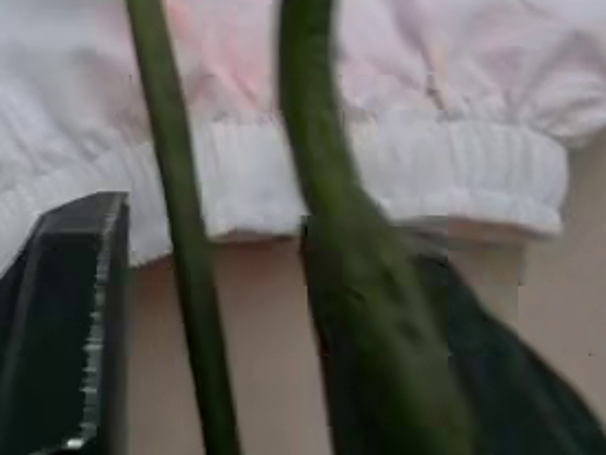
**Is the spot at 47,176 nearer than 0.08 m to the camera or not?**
no

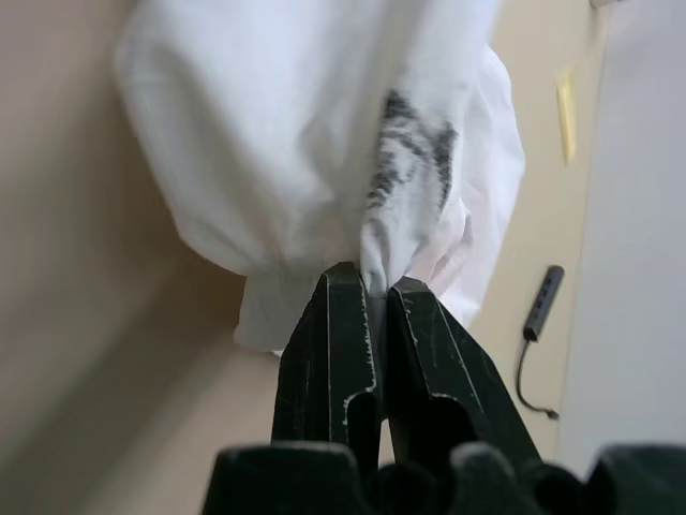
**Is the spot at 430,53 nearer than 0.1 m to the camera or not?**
yes

